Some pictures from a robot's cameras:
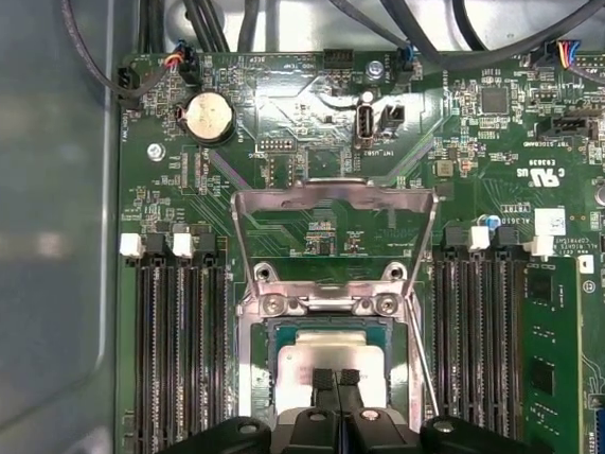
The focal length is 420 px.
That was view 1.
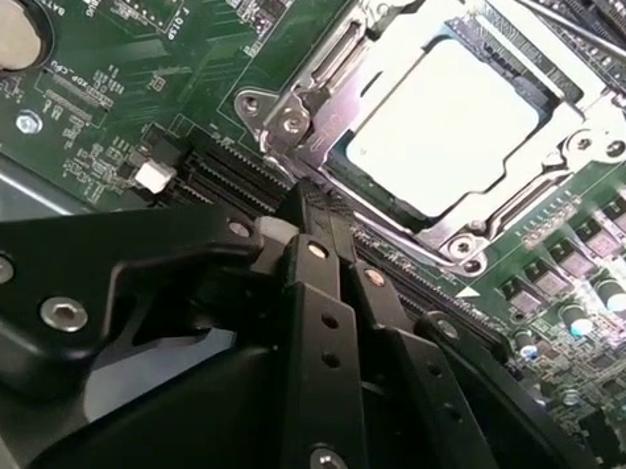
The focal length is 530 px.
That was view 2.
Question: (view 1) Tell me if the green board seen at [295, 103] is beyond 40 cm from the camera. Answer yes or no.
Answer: no

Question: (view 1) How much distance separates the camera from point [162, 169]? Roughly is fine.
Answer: Around 18 cm.

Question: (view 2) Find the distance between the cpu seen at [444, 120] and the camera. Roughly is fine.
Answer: Its depth is about 15 cm.

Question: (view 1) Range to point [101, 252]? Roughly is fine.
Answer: Its depth is about 17 cm.

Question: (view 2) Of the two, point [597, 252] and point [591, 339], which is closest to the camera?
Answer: Pretty sure it's point [597, 252].

